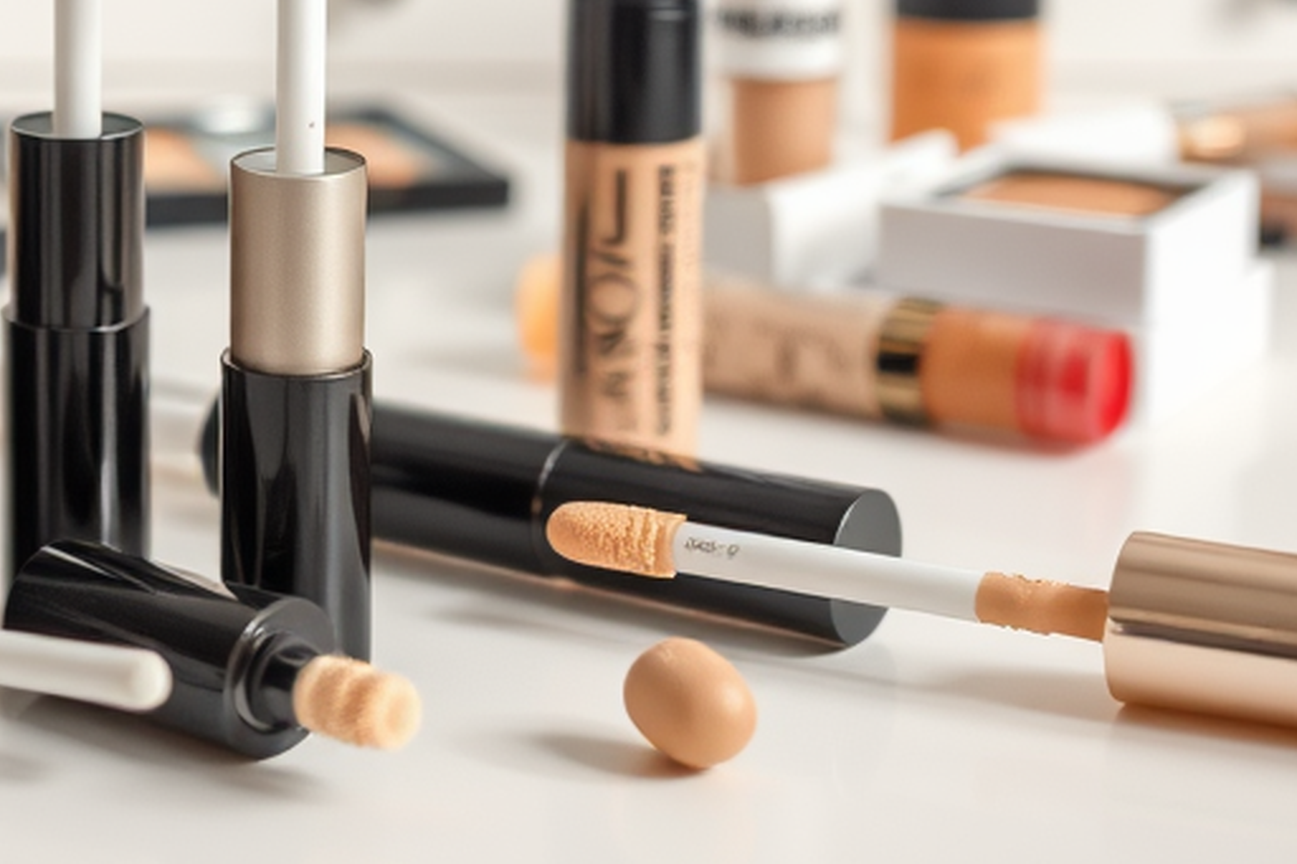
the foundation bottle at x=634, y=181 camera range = 55.0cm.
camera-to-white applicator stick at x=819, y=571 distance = 49.4cm.
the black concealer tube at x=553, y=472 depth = 52.3cm.
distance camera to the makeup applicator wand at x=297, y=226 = 48.0cm.
